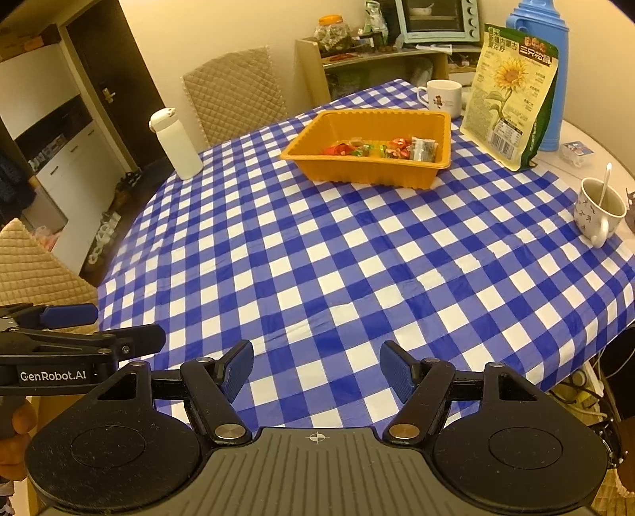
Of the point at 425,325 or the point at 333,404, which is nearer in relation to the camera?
the point at 333,404

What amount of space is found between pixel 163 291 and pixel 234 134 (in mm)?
1132

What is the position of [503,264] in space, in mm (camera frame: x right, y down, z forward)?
(235, -13, 322)

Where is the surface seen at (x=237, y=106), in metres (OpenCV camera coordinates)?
(-0.376, -0.791, 1.207)

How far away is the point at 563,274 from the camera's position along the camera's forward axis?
0.290 meters

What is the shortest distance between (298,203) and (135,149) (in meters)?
3.228

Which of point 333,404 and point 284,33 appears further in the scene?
point 284,33

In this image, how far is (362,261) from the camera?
0.380m

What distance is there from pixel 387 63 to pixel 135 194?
2486 millimetres

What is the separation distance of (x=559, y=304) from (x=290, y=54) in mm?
1534

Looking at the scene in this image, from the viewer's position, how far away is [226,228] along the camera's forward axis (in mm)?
483

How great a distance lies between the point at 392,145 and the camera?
53.2 centimetres

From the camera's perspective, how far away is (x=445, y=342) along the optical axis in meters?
0.287

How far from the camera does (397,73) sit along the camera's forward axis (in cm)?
135.5

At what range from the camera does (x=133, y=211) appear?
2245 mm

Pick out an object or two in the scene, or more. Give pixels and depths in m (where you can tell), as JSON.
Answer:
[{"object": "tall sunflower-seed bag", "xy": [510, 107], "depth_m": 0.382}, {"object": "white mug", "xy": [443, 95], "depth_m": 0.532}, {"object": "orange tray", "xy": [447, 133], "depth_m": 0.423}, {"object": "white flask", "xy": [177, 145], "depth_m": 0.595}, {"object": "blue thermos", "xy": [559, 99]}, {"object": "spoon", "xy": [605, 182]}]

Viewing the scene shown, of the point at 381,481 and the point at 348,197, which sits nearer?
the point at 381,481

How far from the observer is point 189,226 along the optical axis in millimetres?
523
